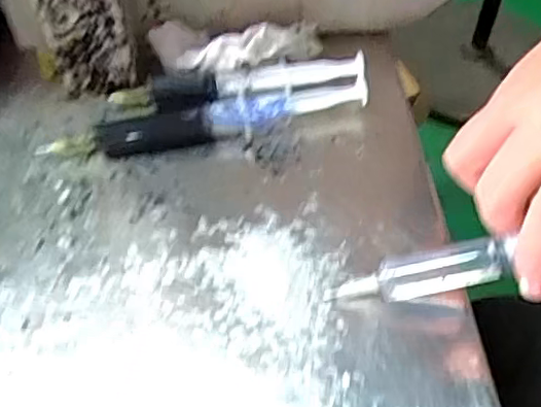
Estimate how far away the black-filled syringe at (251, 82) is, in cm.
35.4
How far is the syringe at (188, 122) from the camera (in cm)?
34.0
